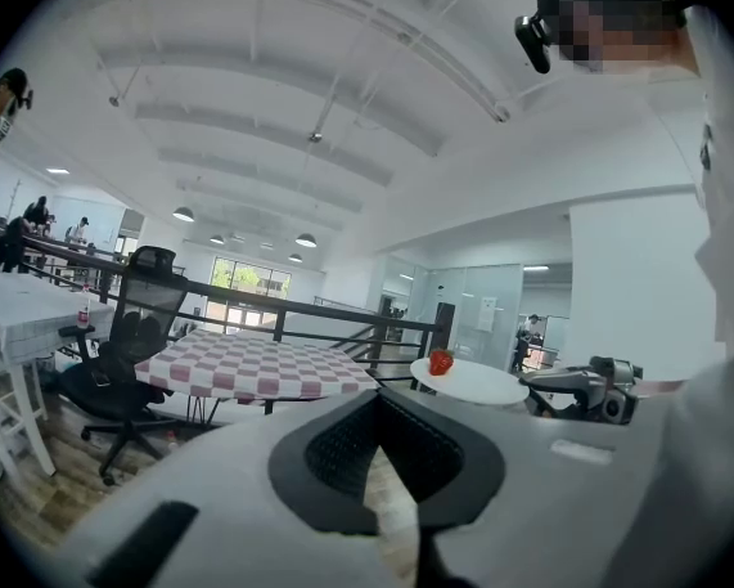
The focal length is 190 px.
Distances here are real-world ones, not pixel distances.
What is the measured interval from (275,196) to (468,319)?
246.12 inches

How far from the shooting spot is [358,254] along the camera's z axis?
4908 mm

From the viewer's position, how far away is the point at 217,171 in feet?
12.903

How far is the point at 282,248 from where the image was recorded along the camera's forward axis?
6.957m

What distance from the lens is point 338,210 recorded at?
5.544m

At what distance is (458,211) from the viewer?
2.253 metres

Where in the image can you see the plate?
(472, 381)

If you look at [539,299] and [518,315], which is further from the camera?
[539,299]

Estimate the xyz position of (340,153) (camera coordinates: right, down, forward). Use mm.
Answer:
(-576, -2933, 3566)

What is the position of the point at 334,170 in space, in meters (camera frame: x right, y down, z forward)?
(-0.747, -2.840, 4.037)

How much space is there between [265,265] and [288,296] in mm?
1490

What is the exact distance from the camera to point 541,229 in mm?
2714

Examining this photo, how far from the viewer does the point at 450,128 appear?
90.90 inches

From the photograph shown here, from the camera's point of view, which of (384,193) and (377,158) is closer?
(377,158)

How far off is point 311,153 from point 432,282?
14.338ft

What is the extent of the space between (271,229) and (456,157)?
663.3cm

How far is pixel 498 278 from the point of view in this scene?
366.7 centimetres

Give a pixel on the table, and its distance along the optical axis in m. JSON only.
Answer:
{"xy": [257, 368], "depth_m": 0.832}
